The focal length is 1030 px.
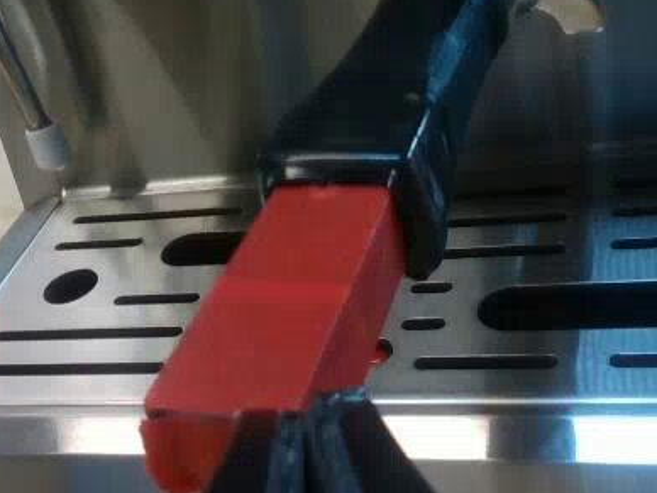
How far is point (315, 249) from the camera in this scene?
0.144 m

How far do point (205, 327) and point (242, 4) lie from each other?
0.700ft

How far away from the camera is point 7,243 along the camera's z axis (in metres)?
0.379

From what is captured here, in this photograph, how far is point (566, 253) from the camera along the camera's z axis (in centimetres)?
29.5

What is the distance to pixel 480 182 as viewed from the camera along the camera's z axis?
334mm

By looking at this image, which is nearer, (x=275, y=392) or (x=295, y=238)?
(x=275, y=392)

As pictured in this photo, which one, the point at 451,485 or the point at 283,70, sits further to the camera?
the point at 283,70

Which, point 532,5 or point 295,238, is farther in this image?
point 532,5

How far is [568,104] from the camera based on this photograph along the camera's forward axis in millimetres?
324

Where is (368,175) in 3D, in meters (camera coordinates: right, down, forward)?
(0.006, -0.011, 0.152)

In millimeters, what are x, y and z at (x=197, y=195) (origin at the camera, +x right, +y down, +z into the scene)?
(-47, -18, 369)

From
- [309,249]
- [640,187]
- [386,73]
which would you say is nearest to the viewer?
[309,249]

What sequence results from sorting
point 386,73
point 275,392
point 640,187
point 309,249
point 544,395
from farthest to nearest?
point 640,187
point 544,395
point 386,73
point 309,249
point 275,392

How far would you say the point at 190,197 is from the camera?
36.9 centimetres

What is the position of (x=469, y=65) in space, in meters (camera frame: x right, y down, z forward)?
(0.025, -0.032, 0.183)

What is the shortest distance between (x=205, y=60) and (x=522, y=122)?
0.106m

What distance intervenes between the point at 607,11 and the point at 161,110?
5.97 inches

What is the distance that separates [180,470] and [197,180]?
0.253m

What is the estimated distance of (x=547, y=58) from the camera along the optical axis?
0.317m

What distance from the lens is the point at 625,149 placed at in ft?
1.072

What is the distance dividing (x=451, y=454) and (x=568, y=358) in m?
0.038

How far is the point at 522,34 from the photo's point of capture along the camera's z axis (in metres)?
0.315

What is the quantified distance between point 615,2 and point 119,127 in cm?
17.3
